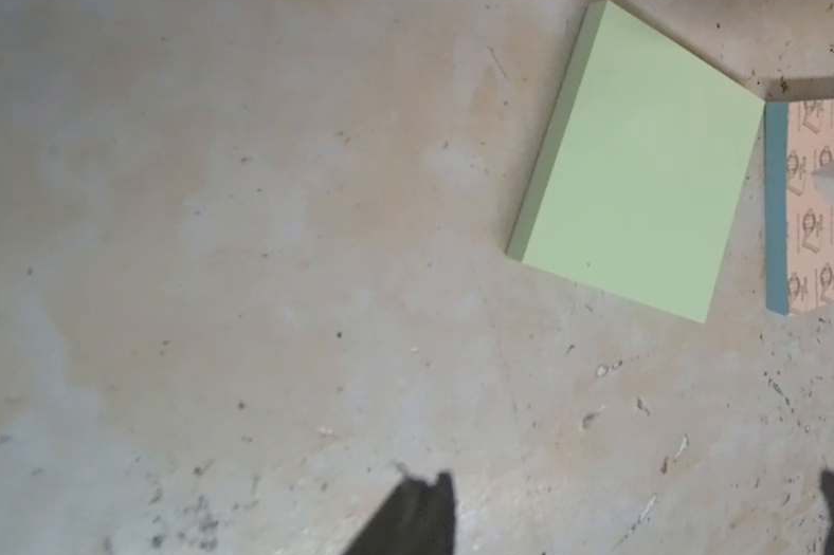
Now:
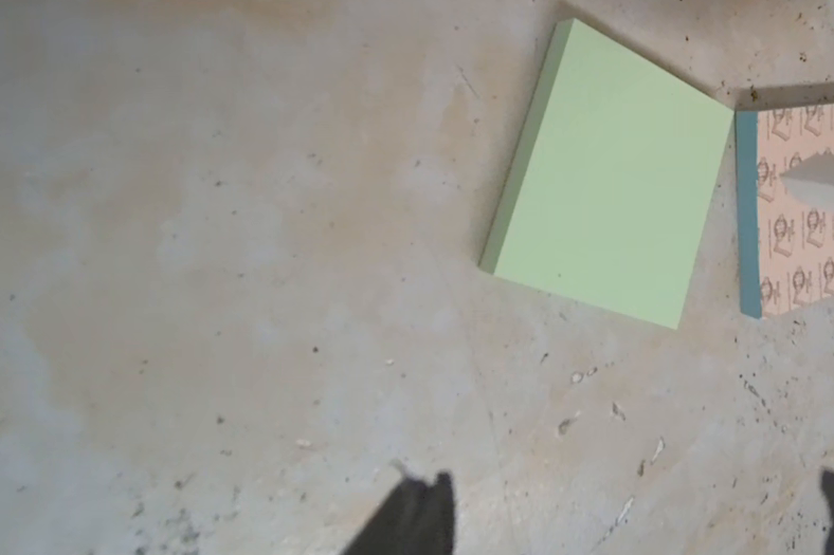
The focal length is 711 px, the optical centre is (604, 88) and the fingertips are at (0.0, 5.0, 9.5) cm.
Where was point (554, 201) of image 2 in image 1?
[584, 188]
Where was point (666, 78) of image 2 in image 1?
[699, 65]
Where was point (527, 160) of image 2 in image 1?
[557, 145]
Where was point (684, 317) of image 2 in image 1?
[711, 312]
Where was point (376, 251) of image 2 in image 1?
[402, 234]
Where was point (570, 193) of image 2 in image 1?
[600, 181]
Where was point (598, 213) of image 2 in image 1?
[628, 201]
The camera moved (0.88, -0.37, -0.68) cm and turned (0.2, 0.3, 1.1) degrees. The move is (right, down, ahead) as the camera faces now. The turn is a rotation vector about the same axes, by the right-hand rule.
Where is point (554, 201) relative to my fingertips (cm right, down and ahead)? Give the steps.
In image 1: (584, 188)
Lens distortion: small
With the camera's turn undone = (584, 188) rotated by (-0.2, -0.3, -1.1) degrees = (582, 191)
Disparity in x = 582 - 554 = 28 px
Pixels from centre = 582 - 604 = -22 px
Depth = (focal length × move right - pixels from centre × move ahead) / disparity = (711 × 0.88 - (-22) × (-0.68)) / 28 = (625.68 - 14.96) / 28 = 610.72 / 28 = 21.8 cm
Right of the camera ≈ -1.5 cm
Down from the camera ≈ 3.2 cm
From the fingertips = (right, down, depth) - fingertips = (-1.5, 3.2, 21.8) - (0.0, 5.0, 9.5) = (-1.5, -1.8, 12.3) cm
If I closed now, would that point be between the fingertips? no
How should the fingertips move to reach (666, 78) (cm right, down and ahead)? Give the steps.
In image 1: (699, 65)
Lens distortion: small
With the camera's turn undone = (699, 65) rotated by (-0.2, -0.3, -1.1) degrees = (695, 66)
Disparity in x = 695 - 666 = 29 px
Pixels from centre = 695 - 604 = 91 px
Depth = (focal length × move right - pixels from centre × move ahead) / disparity = (711 × 0.88 - 91 × (-0.68)) / 29 = (625.68 - (-61.88)) / 29 = 687.56 / 29 = 23.7 cm
Right of the camera = (x - centre x) × depth / focal length = (666 - 604) × 23.7 / 711 = 2.1 cm
Down from the camera = (y - centre y) × depth / focal length = (78 - 88) × 23.7 / 711 = -0.3 cm
From the fingertips = (right, down, depth) - fingertips = (2.1, -0.3, 23.7) - (0.0, 5.0, 9.5) = (2.1, -5.3, 14.2) cm
If I closed now, would that point be between the fingertips? no
